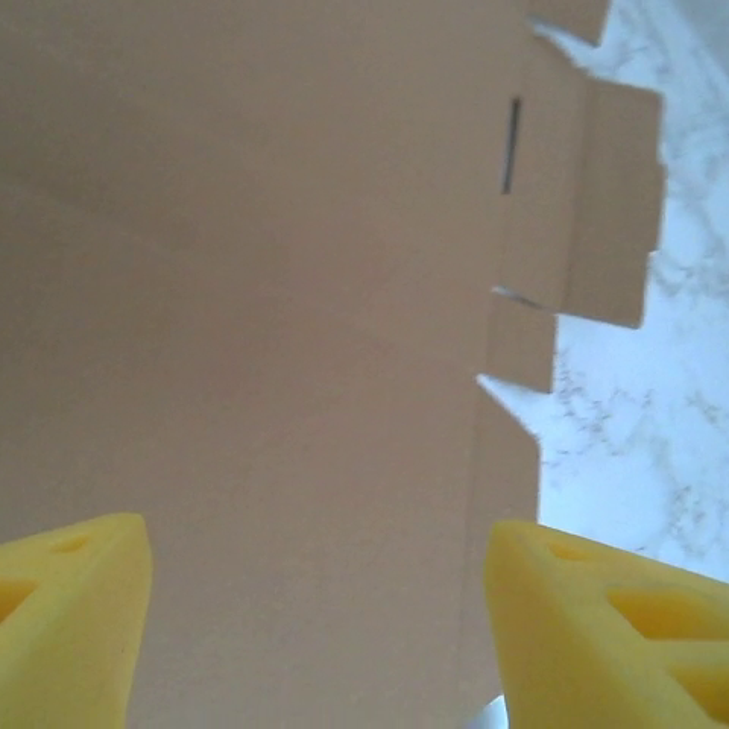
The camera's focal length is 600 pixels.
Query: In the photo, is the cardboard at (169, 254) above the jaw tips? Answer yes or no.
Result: Yes
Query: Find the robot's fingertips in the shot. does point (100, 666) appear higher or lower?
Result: Lower
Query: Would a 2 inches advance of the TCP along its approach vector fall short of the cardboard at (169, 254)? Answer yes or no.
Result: Yes
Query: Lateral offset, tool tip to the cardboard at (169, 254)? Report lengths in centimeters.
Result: Left by 5.0 centimeters
